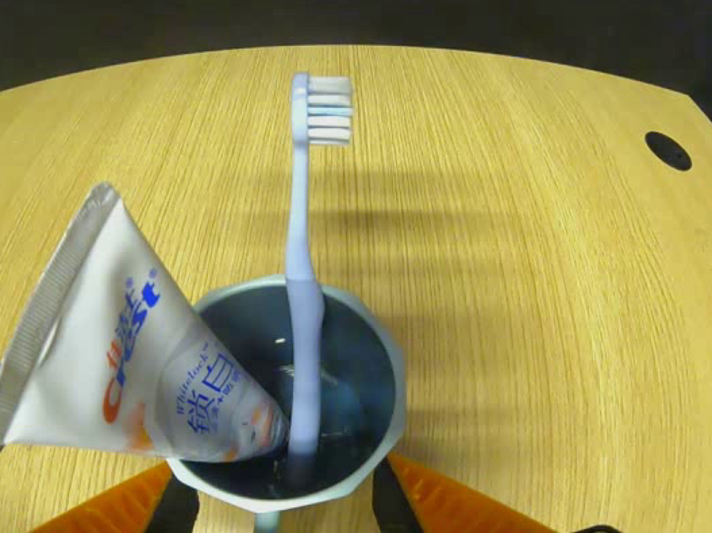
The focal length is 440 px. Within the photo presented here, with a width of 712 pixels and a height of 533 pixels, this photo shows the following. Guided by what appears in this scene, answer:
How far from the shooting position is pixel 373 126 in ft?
0.98

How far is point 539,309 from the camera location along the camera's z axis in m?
0.23

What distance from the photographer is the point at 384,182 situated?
271mm

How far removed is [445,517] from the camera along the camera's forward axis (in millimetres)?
99

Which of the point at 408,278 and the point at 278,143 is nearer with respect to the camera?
the point at 408,278

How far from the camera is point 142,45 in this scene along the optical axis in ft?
1.10

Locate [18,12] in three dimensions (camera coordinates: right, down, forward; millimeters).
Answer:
(-317, -300, 254)

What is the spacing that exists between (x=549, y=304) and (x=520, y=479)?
109mm

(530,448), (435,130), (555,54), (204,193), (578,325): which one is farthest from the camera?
(555,54)

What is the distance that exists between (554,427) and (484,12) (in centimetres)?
36.7

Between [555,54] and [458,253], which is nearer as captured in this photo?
[458,253]

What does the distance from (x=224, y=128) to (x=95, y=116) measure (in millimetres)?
135

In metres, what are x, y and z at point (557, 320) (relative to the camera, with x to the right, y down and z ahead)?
(0.116, 0.033, 0.224)

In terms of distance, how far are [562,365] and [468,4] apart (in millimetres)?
331

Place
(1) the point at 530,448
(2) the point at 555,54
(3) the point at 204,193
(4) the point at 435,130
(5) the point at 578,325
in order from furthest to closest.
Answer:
1. (2) the point at 555,54
2. (4) the point at 435,130
3. (3) the point at 204,193
4. (5) the point at 578,325
5. (1) the point at 530,448

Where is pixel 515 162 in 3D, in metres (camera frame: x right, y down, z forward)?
(0.116, -0.083, 0.285)

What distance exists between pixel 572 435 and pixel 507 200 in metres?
0.17

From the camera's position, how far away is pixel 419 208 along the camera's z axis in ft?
0.86

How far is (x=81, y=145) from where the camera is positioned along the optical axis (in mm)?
290

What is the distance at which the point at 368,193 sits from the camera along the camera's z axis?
266mm

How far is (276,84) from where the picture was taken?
0.33 m

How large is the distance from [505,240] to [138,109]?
310 mm

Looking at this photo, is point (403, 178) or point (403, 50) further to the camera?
point (403, 50)
